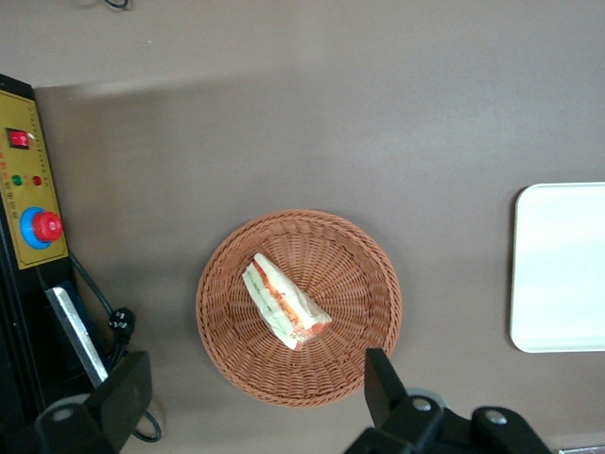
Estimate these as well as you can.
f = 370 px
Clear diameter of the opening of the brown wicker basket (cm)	27
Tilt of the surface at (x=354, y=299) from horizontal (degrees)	1
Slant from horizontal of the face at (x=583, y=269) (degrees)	1
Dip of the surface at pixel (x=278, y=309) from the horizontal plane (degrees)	46
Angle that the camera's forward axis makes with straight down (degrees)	7
